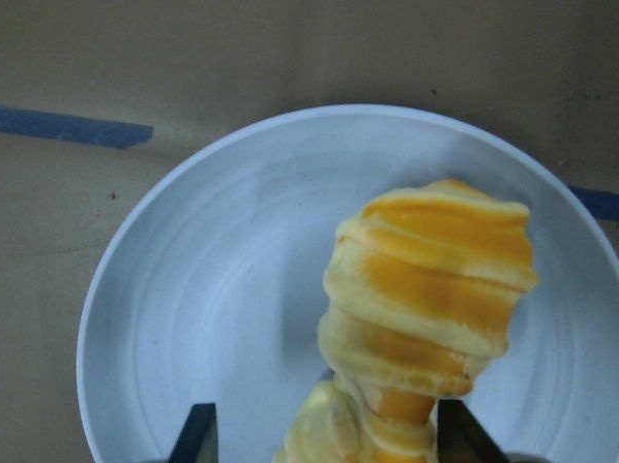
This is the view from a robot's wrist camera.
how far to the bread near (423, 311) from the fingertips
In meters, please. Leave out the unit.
0.051
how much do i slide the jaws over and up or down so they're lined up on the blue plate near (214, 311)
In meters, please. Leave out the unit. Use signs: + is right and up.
(-0.042, 0.028)
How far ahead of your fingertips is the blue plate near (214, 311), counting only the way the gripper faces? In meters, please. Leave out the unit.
0.037
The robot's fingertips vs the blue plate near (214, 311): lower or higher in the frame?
lower
